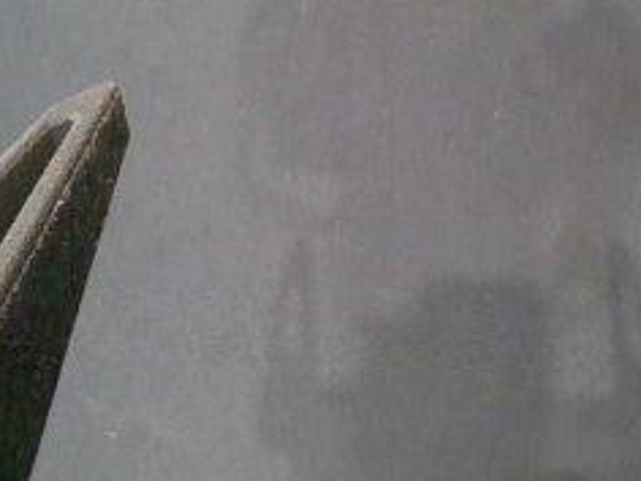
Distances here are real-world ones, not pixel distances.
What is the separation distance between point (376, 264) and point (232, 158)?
6.0cm

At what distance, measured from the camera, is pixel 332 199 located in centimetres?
29.3

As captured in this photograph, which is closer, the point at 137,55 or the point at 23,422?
the point at 23,422

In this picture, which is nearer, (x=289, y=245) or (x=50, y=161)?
(x=50, y=161)

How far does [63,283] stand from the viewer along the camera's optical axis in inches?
4.14

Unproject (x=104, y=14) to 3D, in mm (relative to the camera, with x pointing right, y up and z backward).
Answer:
(-75, 79, -306)

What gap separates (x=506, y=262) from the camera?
0.284 meters

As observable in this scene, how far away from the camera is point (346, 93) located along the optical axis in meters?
0.293

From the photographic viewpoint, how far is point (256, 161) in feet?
0.976

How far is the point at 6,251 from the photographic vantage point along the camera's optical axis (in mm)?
93

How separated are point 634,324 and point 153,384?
157 mm

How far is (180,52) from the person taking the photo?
30.1 cm

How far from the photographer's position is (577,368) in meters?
0.281

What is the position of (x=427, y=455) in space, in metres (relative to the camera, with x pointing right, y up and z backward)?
(0.035, -0.068, -0.288)

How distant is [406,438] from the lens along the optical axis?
28.9 centimetres

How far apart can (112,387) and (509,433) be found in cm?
13.1

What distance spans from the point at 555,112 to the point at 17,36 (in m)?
0.187

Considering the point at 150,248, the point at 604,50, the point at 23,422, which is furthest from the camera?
the point at 150,248

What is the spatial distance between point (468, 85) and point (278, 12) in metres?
0.069

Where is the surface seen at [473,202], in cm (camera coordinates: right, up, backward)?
(5.1, 1.3, -28.6)

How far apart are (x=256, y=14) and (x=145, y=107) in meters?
0.049

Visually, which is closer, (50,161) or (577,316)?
(50,161)

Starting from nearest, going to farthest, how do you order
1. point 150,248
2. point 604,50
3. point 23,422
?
point 23,422 < point 604,50 < point 150,248
